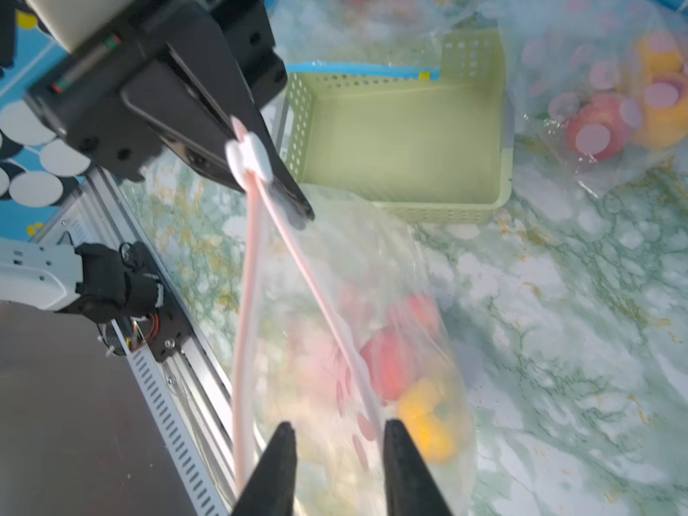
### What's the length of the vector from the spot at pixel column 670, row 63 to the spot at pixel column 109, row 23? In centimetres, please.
48

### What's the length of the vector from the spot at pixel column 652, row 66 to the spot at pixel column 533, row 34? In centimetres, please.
12

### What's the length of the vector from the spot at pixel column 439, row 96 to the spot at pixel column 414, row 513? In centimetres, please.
51

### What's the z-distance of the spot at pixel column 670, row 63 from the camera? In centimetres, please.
35

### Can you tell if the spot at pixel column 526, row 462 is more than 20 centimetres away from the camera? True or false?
true

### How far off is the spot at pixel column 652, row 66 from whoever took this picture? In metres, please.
0.35

